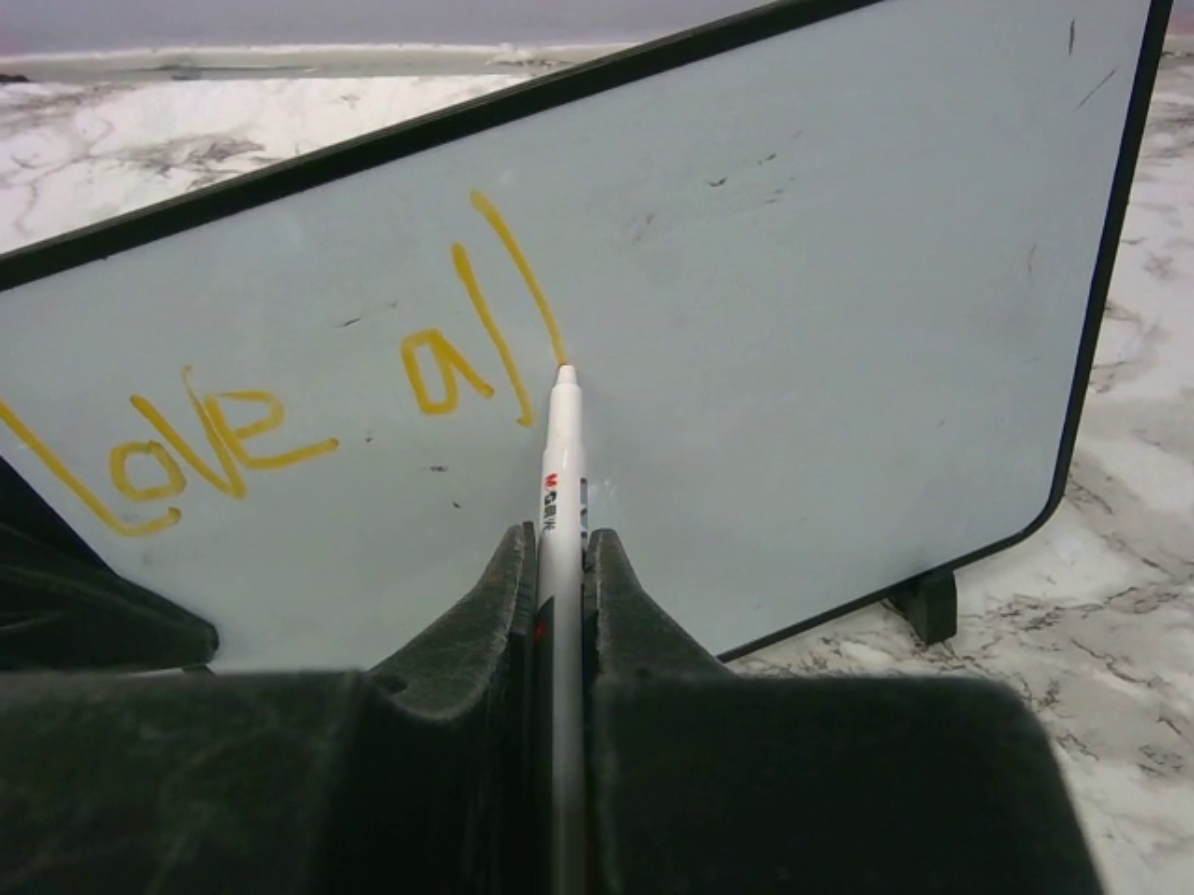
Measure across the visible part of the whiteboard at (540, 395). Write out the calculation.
Real size ≈ 28.2 cm
Opposite edges: (86, 542), (1121, 208)
Apparent size = √((1121 − 86)² + (542 − 208)²) = 1088 px
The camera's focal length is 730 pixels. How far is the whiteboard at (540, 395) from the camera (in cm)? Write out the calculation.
Depth = focal length × real size / apparent size = 730 × 28.2 / 1088 = 18.9 cm
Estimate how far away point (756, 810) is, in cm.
3.0
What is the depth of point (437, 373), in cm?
17.3
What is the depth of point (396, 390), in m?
0.172
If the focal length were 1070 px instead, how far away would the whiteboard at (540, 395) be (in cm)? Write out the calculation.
Depth = focal length × real size / apparent size = 1070 × 28.2 / 1088 = 27.7 cm
